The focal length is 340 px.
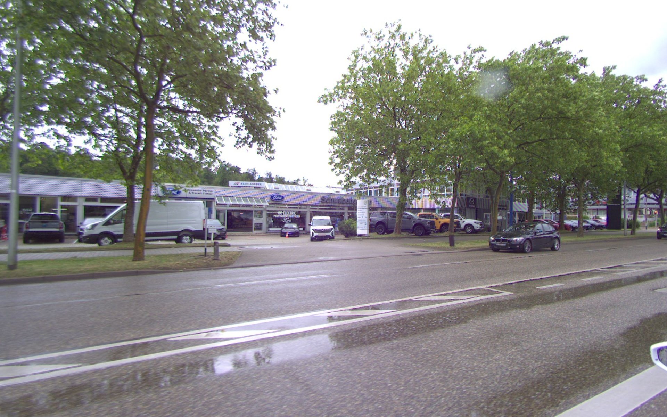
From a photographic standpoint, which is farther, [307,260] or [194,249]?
[194,249]

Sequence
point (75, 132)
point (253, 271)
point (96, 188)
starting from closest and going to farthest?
point (253, 271), point (75, 132), point (96, 188)

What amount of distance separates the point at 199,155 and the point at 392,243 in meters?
11.1

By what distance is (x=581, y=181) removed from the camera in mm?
35276

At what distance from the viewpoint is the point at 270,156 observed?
45.8 ft

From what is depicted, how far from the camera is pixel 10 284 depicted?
8.02 m

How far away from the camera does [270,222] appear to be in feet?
119

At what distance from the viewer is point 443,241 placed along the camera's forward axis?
20052 millimetres

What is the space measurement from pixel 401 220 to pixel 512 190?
12.2 meters

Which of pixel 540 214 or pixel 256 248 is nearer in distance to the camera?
pixel 256 248

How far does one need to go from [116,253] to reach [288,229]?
19303 mm

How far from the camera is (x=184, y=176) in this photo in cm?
1805

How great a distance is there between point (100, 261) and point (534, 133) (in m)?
24.0

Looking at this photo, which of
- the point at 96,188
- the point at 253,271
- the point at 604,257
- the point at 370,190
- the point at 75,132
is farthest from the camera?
the point at 370,190

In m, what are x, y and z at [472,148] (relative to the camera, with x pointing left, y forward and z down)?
(-6.99, 17.49, -3.08)

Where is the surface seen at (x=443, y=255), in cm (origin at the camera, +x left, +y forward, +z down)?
(-425, 1353, 170)

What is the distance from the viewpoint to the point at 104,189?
27.3m

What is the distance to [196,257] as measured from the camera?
452 inches

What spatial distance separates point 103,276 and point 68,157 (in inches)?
464

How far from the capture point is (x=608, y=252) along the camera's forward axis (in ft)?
46.4

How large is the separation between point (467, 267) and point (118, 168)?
17238 mm

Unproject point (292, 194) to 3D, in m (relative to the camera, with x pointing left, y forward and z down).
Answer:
(4.62, 36.24, -1.69)

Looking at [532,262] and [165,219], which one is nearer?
[532,262]
